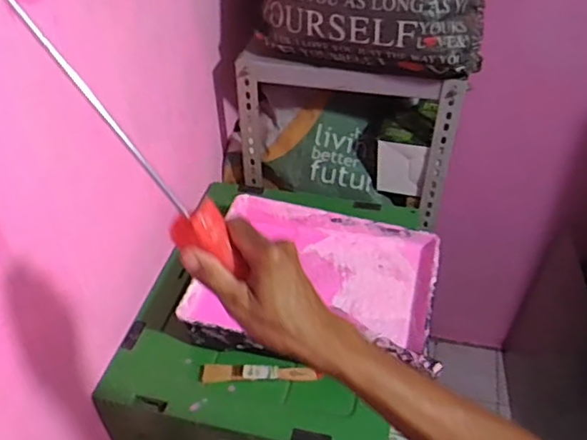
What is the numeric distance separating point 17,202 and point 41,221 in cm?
4.9

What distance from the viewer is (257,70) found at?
1023 millimetres

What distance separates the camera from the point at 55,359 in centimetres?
71.6

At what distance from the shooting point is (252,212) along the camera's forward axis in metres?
0.996

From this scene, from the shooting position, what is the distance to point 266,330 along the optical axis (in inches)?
16.15

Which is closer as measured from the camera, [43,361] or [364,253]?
[43,361]

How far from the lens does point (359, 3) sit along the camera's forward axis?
855 millimetres

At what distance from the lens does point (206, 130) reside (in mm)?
1129

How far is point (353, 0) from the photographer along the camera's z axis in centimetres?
85.7

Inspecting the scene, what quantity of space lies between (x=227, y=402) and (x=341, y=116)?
612 millimetres

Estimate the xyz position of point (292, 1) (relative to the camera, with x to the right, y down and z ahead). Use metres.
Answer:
(-0.001, -0.346, 0.905)

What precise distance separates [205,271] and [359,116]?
0.807 meters

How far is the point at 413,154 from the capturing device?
1.065 meters

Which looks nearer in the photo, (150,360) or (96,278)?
(96,278)

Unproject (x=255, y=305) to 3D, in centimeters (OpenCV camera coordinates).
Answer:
(-2.7, 6.1, 41.0)

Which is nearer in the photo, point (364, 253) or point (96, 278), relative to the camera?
point (96, 278)

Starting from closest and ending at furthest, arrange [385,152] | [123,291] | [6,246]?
[6,246]
[123,291]
[385,152]

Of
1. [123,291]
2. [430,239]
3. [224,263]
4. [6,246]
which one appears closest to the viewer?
[224,263]

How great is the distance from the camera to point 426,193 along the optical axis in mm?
1113

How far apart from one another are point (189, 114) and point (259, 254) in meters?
0.659

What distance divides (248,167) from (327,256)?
298 millimetres

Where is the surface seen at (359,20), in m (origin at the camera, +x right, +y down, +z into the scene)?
(0.099, -0.302, 0.867)

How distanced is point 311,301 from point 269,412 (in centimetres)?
41.2
